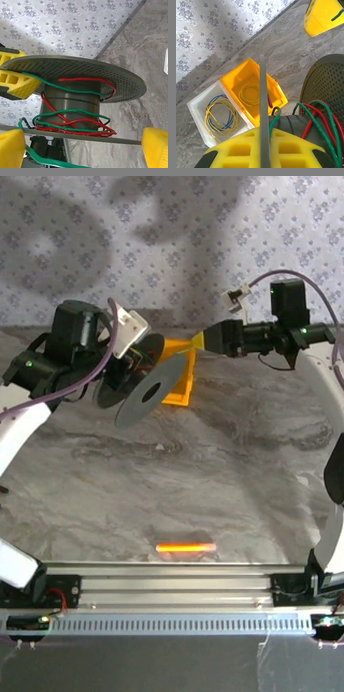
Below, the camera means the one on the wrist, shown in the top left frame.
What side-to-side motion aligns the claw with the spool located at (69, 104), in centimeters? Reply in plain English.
The TCP must translate sideways to align with the spool located at (69, 104), by 1.5 centimeters left.
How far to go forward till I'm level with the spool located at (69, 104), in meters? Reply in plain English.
The spool located at (69, 104) lies ahead of the gripper tips, along the gripper axis, by 0.087 meters.
